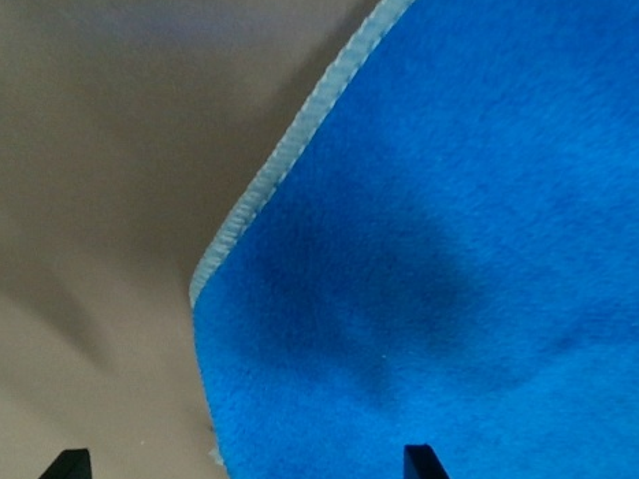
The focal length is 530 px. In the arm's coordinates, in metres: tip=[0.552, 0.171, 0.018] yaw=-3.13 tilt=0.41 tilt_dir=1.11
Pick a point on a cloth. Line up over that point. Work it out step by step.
Cloth: pixel (465, 264)
Where the gripper would land: (254, 439)
Offset right in the picture ≈ 0.056 m
Offset up in the picture ≈ 0.064 m
Picture right, in the arm's axes = (cos(yaw), sin(yaw)) = (cos(-3.13), sin(-3.13)) = (-1.000, -0.012)
Picture up, in the arm's axes = (-sin(yaw), cos(yaw)) = (0.012, -1.000)
Move = offset right × picture right + offset up × picture up = 0.056 × (-1.000, -0.012) + 0.064 × (0.012, -1.000) = (-0.055, -0.065) m
Target = tip + move = (0.552, 0.171) + (-0.055, -0.065) = (0.497, 0.106) m
Distance to move = √((-0.055)² + (-0.065)²) = 0.085 m
Lined up to begin with (within 0.02 m)? 0.085 ≥ 0.02, so no
